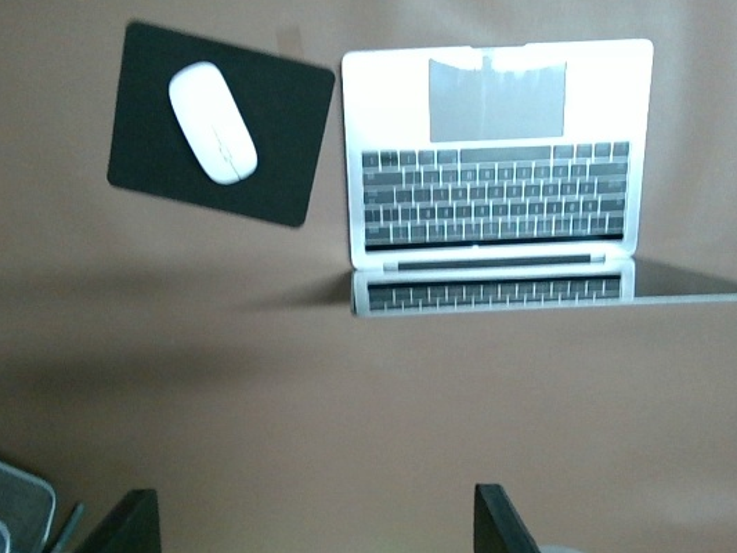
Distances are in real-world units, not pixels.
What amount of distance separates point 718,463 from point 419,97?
0.55 m

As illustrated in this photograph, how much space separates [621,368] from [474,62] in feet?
1.21

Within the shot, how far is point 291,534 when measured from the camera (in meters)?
0.64

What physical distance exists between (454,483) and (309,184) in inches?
15.17

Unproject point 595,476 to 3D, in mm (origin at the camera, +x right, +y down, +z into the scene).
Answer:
(271, 239, 636)

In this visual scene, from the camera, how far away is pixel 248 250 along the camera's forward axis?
56.3 cm

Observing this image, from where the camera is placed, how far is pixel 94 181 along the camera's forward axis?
1.778 feet

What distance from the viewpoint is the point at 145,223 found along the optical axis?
0.55 metres

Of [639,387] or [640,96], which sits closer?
[640,96]

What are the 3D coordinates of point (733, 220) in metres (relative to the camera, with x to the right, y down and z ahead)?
(0.387, -0.059, 0.578)

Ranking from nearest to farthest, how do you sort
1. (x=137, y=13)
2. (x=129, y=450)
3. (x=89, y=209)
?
(x=137, y=13) < (x=89, y=209) < (x=129, y=450)

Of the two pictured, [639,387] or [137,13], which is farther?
[639,387]

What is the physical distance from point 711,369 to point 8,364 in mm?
792

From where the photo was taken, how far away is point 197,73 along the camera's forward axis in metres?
0.51

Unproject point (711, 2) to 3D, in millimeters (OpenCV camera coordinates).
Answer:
(329, -264, 532)

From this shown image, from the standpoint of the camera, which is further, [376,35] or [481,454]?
[481,454]

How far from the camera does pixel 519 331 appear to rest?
0.59 meters

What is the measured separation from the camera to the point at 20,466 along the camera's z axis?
23.77 inches

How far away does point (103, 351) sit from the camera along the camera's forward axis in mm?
580

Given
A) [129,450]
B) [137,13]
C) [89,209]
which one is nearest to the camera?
[137,13]

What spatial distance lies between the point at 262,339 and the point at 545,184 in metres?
0.34

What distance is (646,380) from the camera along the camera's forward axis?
2.011 ft

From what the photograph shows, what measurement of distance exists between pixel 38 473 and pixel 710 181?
2.676ft
